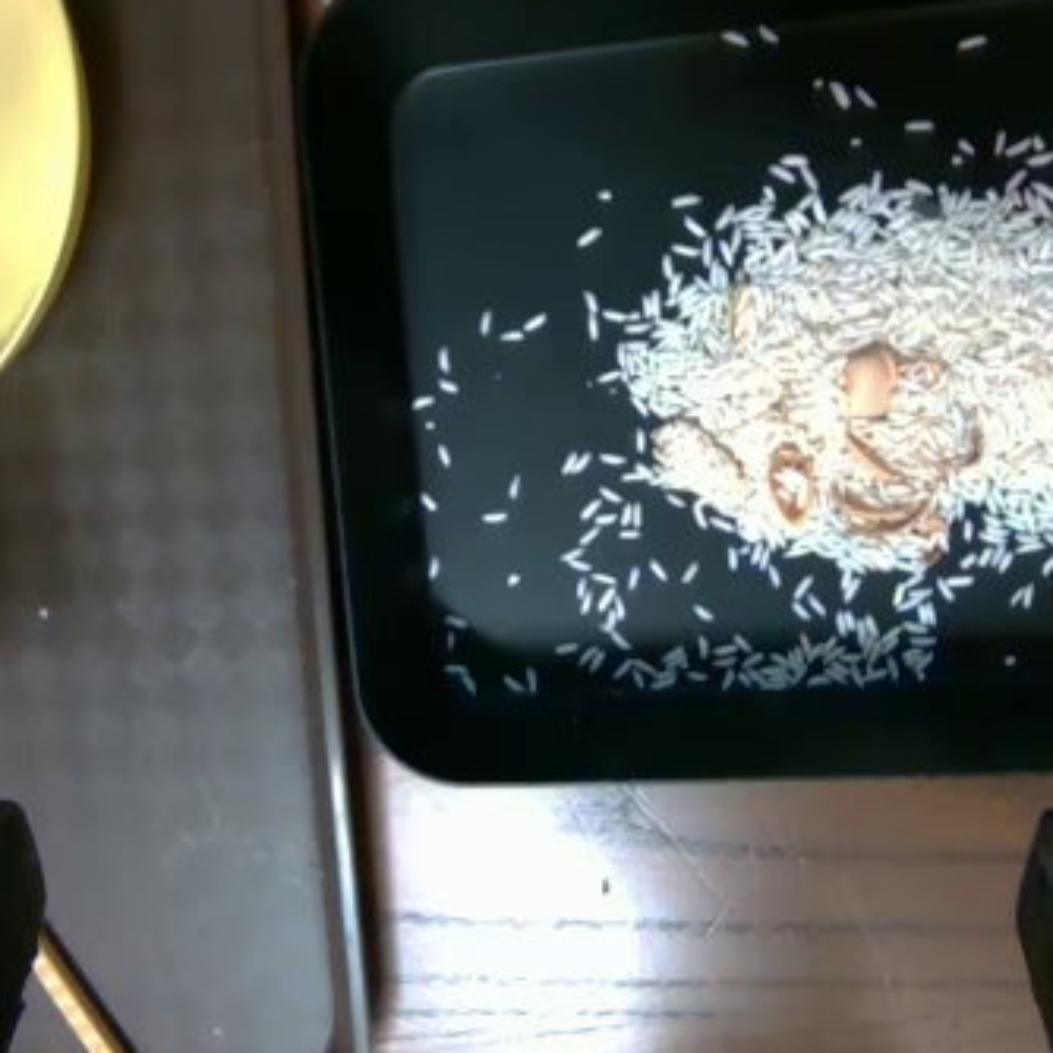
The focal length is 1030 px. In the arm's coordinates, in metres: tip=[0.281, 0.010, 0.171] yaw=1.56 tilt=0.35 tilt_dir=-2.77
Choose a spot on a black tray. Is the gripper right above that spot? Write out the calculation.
Black tray: pixel (515, 83)
Where the gripper would land: (611, 580)
Offset right in the image ≈ -0.026 m
Offset up in the image ≈ 0.128 m
Image right, in the arm's axes = (cos(yaw), sin(yaw)) = (cos(1.56), sin(1.56)) = (0.011, 1.000)
Image up, in the arm's axes = (-sin(yaw), cos(yaw)) = (-1.000, 0.011)
Move = offset right × image right + offset up × image up = -0.026 × (0.011, 1.000) + 0.128 × (-1.000, 0.011) = (-0.128, -0.025) m
Target = tip + move = (0.281, 0.010) + (-0.128, -0.025) = (0.153, -0.015) m
Length of the move = √((-0.128)² + (-0.025)²) = 0.130 m
Lined up (within 0.02 m)? 0.130 ≥ 0.02, so no
